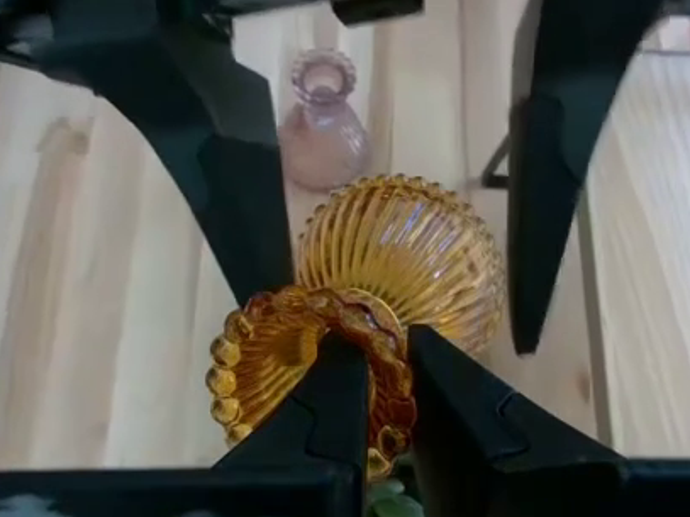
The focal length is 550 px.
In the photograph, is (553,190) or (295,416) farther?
(553,190)

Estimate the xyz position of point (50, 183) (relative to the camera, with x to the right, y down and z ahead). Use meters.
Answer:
(-0.210, -0.053, 0.389)

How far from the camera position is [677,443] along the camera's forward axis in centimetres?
21.2

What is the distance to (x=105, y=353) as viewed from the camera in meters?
0.356

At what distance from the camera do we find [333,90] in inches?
12.62

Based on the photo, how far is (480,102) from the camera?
42.4 cm

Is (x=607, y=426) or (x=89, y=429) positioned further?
(x=89, y=429)

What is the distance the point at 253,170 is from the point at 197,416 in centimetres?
27.0

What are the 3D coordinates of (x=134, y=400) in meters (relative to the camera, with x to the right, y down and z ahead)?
(-0.134, 0.090, 0.348)

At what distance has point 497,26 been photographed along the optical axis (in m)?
0.446

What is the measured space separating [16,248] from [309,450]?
1.263ft

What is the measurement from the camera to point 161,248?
0.379 m

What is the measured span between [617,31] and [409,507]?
21.3cm

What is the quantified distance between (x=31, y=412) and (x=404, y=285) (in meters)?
0.319

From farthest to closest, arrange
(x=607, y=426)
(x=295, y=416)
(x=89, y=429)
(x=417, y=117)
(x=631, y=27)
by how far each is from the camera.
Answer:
(x=417, y=117), (x=89, y=429), (x=607, y=426), (x=631, y=27), (x=295, y=416)

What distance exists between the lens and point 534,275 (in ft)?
0.355

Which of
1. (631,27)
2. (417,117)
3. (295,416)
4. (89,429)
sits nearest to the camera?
(295,416)

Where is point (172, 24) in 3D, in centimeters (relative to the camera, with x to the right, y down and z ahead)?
(-3.2, -4.3, 10.0)

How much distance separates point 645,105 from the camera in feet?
0.846

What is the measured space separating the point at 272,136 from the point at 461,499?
85 mm

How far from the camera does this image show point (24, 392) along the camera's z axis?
1.137ft

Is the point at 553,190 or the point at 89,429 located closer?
the point at 553,190

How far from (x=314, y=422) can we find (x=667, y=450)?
20.0 centimetres
